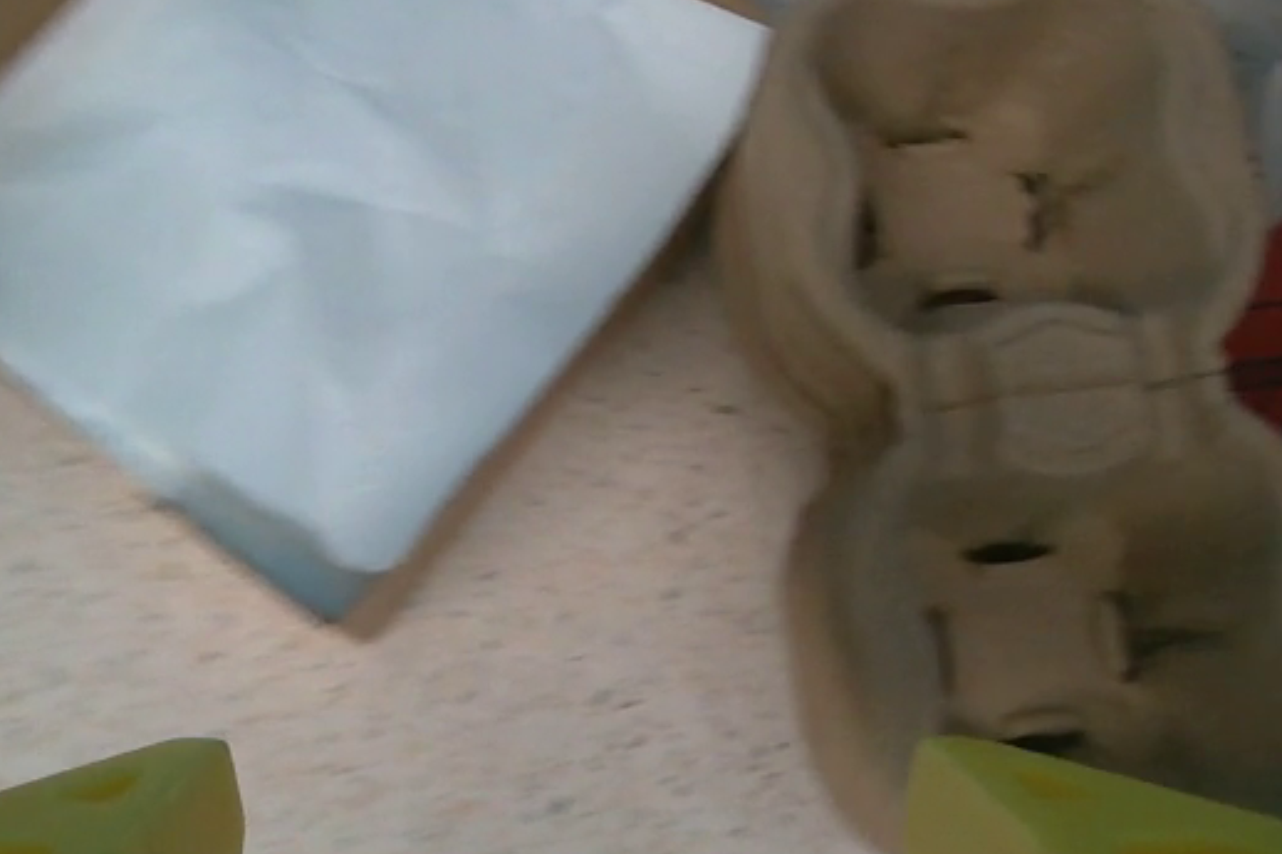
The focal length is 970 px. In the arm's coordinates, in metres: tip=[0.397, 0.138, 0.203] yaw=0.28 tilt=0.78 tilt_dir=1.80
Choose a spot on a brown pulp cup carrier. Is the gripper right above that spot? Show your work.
Brown pulp cup carrier: at (988, 204)
Spot straight below the gripper: (534, 760)
Offset right in the picture ≈ 0.121 m
Offset up in the picture ≈ 0.141 m
Picture right, in the arm's axes = (cos(yaw), sin(yaw)) = (cos(0.28), sin(0.28)) = (0.961, 0.276)
Picture up, in the arm's axes = (-sin(yaw), cos(yaw)) = (-0.276, 0.961)
Move = offset right · picture right + offset up · picture up = 0.121 · (0.961, 0.276) + 0.141 · (-0.276, 0.961) = (0.077, 0.169) m
Target = tip + move = (0.397, 0.138) + (0.077, 0.169) = (0.474, 0.307) m
Length of the move = √(0.077² + 0.169²) = 0.186 m
Lined up (within 0.02 m)? 0.186 ≥ 0.02, so no
